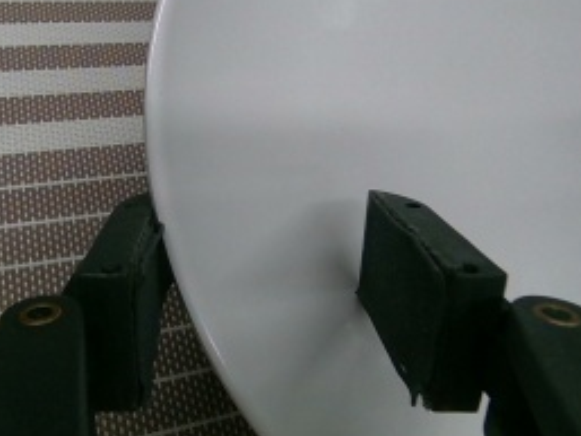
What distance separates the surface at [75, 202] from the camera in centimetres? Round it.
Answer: That's 14 centimetres.
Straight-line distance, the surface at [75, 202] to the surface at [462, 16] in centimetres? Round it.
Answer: Looks like 12 centimetres.
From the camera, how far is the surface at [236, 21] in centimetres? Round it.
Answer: Looks like 10 centimetres.
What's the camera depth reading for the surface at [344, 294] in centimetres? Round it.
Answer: 10 centimetres or so.
